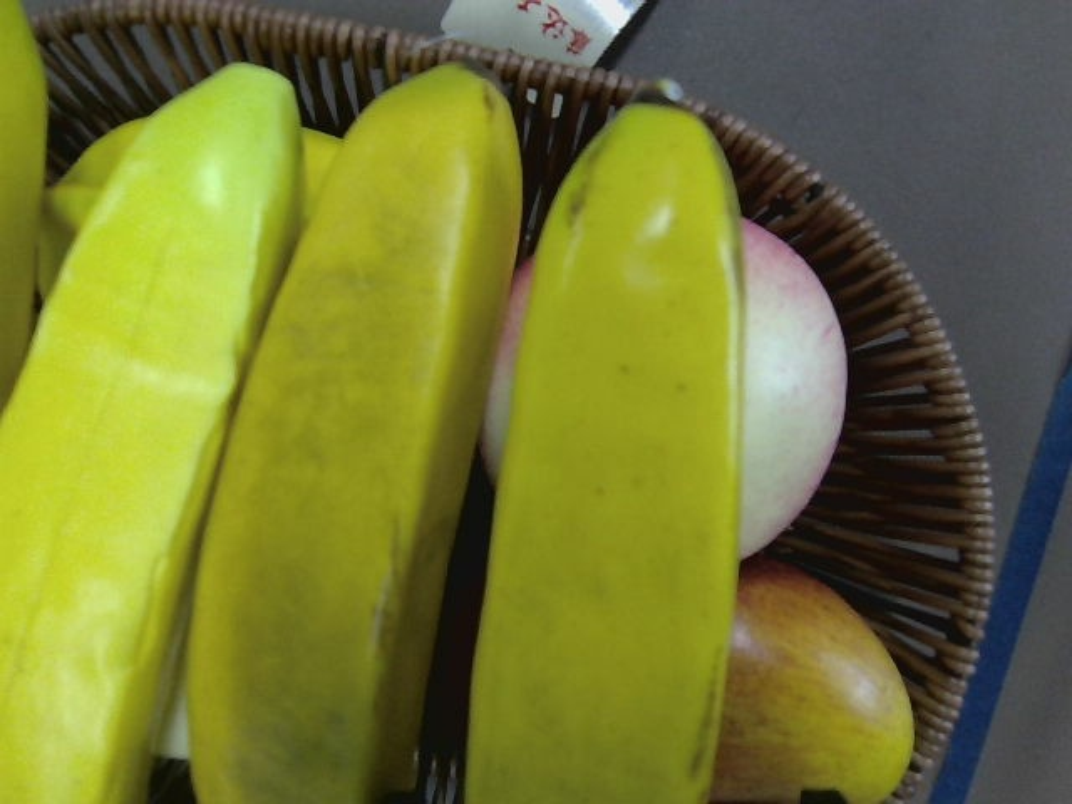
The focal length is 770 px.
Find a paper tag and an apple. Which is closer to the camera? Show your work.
Paper tag: at (572, 32), depth ≈ 21.0 cm
Apple: at (794, 344), depth ≈ 14.6 cm
Depths: 14.6 < 21.0
Closer to the camera: apple
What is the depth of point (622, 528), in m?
0.106
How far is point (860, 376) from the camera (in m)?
0.189
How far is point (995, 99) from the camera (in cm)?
21.1
